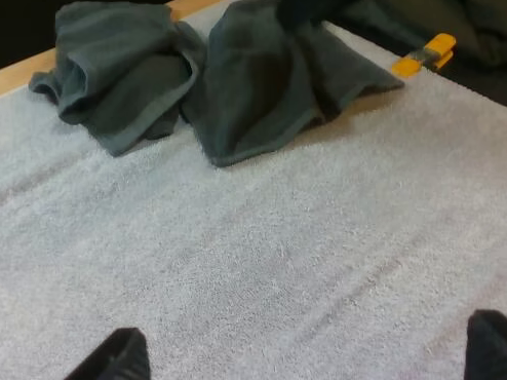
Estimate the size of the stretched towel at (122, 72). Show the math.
Actual span ≈ 13.0 cm
Edges: (56, 43), (181, 99)
Span in pixels = √((181 - 56)² + (99 - 43)²) = 137 px
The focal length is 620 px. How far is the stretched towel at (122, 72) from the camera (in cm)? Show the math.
Depth = focal length · actual span / span in pixels = 620 · 13.0 / 137 = 58.8 cm
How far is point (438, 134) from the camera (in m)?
0.580
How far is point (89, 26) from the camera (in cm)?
58.9
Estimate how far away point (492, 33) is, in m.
0.957
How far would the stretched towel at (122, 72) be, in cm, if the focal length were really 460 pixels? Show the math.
Depth = focal length · actual span / span in pixels = 460 · 13.0 / 137 = 43.6 cm
